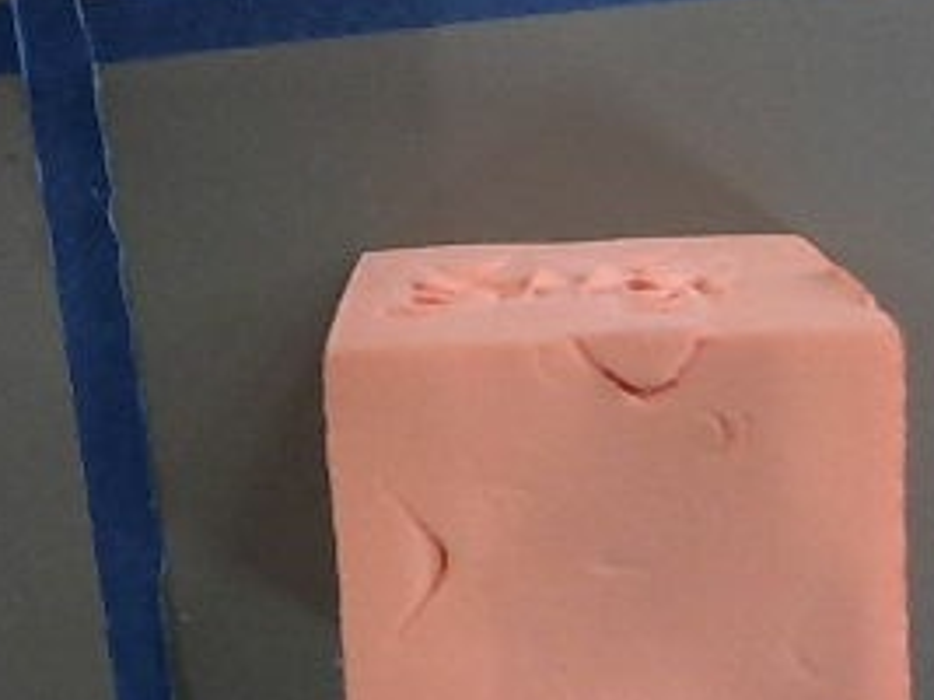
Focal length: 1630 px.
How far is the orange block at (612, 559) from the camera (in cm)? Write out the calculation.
True size ~ 5.9 cm
Edges: (340, 571), (903, 548)
Size in the image = sqrt((903 - 340)**2 + (571 - 548)**2) = 563 px
Distance = focal length * true size / size in the image = 1630 * 5.9 / 563 = 17.1 cm
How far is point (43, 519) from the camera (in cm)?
22.6
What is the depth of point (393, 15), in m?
0.222
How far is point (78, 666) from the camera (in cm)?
22.9
